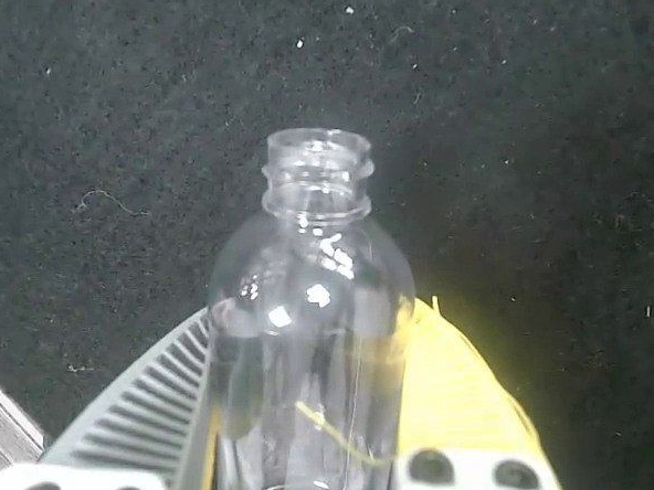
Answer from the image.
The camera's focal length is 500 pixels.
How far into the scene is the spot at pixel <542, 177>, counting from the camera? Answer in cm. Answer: In this image, the depth of the spot at pixel <542, 177> is roughly 13.8 cm.
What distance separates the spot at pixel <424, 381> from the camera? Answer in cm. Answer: The camera sees the spot at pixel <424, 381> at a depth of 10.1 cm.
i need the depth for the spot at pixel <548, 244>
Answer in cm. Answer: From the lens, the spot at pixel <548, 244> is about 14.2 cm away.
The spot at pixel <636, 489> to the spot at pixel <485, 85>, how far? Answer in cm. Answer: The spot at pixel <636, 489> and the spot at pixel <485, 85> sit about 13.2 cm from each other.
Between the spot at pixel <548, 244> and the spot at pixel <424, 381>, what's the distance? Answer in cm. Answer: The distance of the spot at pixel <548, 244> from the spot at pixel <424, 381> is about 6.5 cm.
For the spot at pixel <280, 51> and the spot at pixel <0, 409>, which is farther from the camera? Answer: Between the spot at pixel <280, 51> and the spot at pixel <0, 409>, the one lying at greater depth is the spot at pixel <0, 409>.
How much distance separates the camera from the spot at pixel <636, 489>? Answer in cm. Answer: The spot at pixel <636, 489> has a depth from the camera of 15.9 cm.
